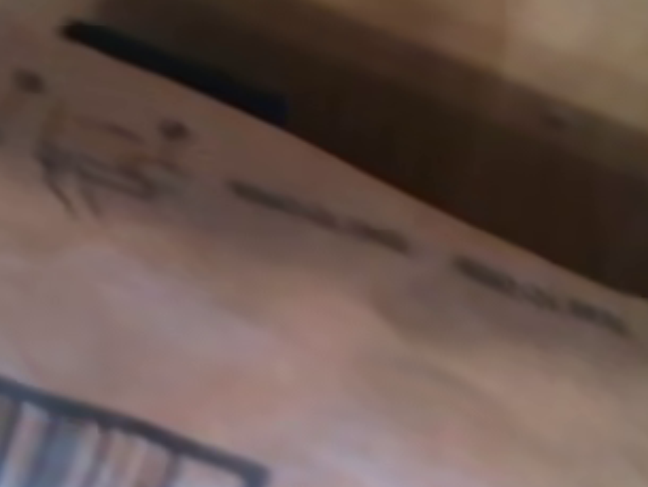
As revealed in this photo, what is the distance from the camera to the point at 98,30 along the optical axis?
0.799ft

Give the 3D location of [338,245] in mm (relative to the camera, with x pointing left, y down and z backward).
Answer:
(-2, 0, -182)

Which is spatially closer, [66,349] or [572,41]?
[66,349]

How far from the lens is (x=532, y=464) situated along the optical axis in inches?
7.39

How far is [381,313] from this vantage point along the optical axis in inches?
7.13

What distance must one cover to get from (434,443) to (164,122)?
6.0 cm

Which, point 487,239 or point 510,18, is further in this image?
point 510,18

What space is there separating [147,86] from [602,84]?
0.343ft

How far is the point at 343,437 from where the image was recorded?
18.6 centimetres

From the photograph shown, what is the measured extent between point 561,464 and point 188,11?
0.406 feet

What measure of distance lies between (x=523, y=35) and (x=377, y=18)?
28mm

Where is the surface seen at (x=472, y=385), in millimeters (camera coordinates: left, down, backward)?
(-21, 20, -184)

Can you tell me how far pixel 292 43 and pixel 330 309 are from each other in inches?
3.79

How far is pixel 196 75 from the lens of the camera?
246 mm

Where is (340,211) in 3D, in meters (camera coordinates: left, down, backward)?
(-0.002, -0.005, -0.185)

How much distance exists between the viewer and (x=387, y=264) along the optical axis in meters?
0.182

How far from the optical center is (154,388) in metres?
0.184

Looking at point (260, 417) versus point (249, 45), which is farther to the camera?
point (249, 45)

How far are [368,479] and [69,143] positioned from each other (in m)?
0.065

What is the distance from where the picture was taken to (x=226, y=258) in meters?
0.178

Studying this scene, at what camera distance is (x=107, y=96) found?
0.186m
